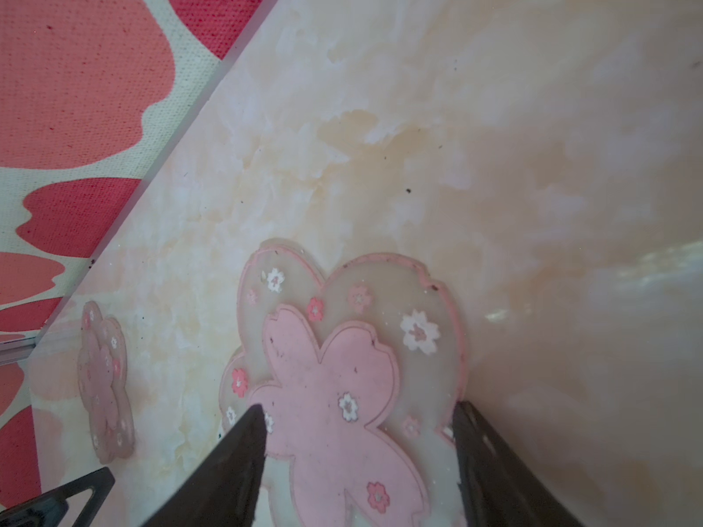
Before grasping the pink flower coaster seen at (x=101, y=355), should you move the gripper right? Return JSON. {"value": false}
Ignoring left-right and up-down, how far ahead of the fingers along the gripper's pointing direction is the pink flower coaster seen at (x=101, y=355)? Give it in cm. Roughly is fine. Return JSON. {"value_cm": 16}
